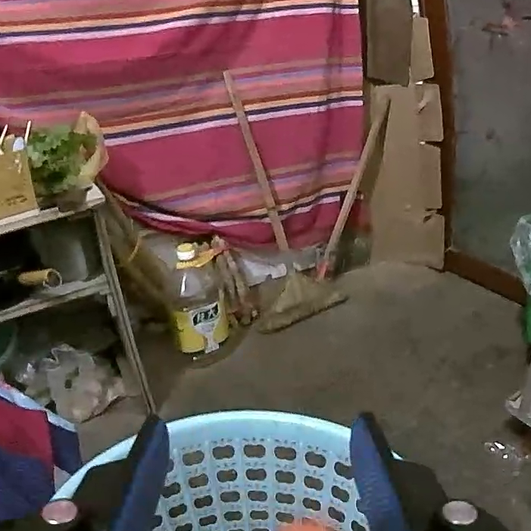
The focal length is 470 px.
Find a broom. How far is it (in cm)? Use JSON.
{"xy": [303, 298], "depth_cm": 149.5}
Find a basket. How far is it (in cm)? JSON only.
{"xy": [245, 472], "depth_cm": 34.2}
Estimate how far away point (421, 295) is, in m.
1.51
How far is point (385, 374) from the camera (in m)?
1.18
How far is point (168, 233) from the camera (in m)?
1.38
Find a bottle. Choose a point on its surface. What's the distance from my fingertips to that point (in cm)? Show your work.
Where the fingertips would meet: at (259, 430), depth ≈ 12.9 cm
Bottle: at (198, 301), depth ≈ 124.6 cm
Forward = object depth − fingertip depth = 124.6 − 12.9 = 111.7 cm
Right of the fingertips ≈ -15.2 cm
Down from the fingertips ≈ -3.9 cm
Distance = √(forward² + right² + down²) = √(111.7² + (-15.2)² + (-3.9)²) = 112.8 cm
